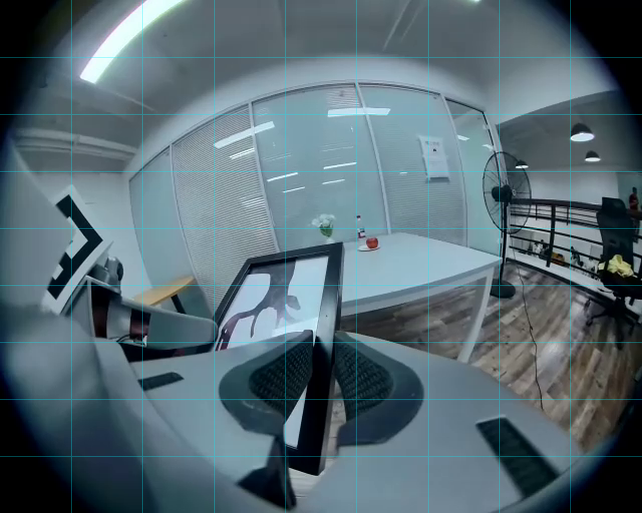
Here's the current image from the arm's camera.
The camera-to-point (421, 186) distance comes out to 131.4 centimeters.
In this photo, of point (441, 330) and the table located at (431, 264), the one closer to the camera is the table located at (431, 264).
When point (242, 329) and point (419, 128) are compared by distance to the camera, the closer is point (242, 329).
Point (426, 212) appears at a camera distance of 138.0 centimeters.
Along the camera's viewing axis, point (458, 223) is 141.3 centimeters out.
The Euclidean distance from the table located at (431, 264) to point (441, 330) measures 92.1 centimeters.
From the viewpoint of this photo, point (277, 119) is 111.7 centimeters away.
